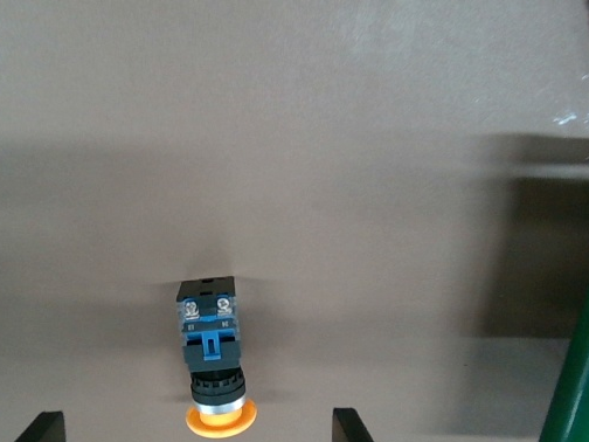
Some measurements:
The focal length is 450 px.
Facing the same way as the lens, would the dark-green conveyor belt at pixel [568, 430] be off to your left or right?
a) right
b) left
a)
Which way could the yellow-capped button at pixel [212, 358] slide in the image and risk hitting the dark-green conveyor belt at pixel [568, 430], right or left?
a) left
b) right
b)
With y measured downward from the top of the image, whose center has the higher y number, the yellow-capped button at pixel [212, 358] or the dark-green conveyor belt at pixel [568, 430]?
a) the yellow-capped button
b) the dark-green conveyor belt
b)
